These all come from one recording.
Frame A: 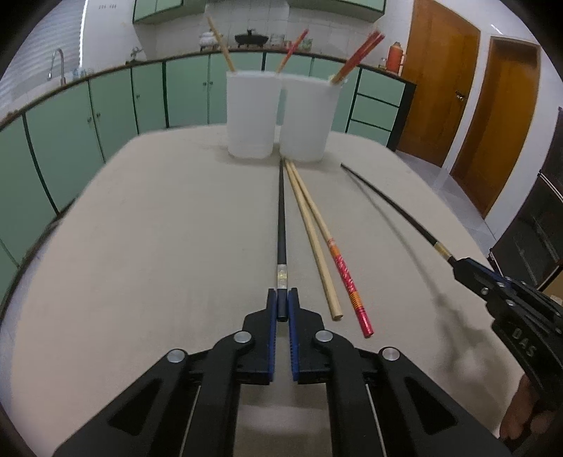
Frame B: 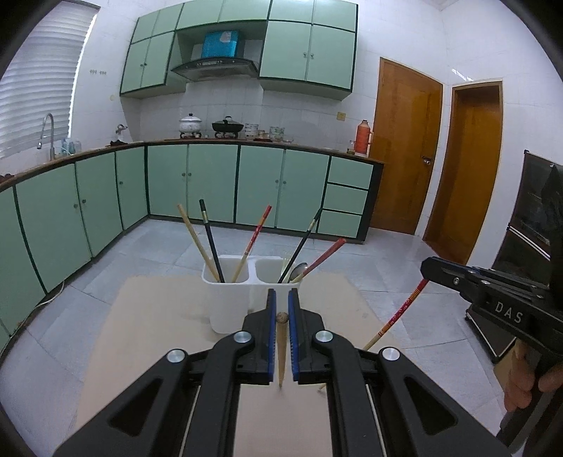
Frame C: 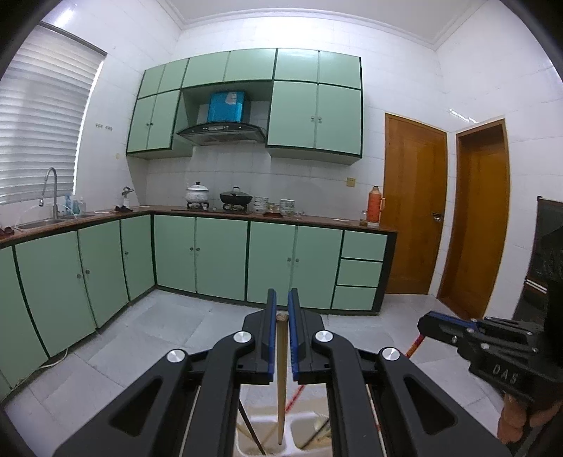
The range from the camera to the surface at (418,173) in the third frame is 197.1 cm.
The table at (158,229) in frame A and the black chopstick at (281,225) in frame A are 11.8 cm apart.
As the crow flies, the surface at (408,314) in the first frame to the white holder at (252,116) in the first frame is 28.1 cm.
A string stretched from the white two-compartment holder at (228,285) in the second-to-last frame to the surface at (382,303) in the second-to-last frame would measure 121.8 cm.
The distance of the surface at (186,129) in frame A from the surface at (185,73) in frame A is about 166.4 cm.
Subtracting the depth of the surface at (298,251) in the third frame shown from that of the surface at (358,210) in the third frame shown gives 43.2 cm.
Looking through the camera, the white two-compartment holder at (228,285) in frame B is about 29.3 cm away.
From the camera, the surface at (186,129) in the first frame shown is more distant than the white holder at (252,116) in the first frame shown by 12.4 cm.
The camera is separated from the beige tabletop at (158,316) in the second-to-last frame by 34.9 cm.
